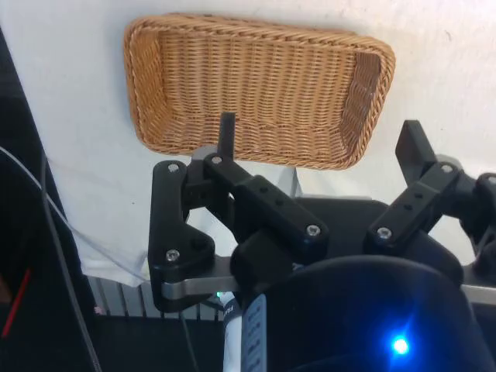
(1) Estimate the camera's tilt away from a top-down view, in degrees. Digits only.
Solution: 45
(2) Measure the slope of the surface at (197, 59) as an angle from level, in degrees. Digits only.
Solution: 2
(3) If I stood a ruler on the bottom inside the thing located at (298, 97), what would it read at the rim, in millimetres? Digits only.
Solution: 58
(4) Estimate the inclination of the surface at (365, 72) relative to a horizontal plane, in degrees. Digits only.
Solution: 68
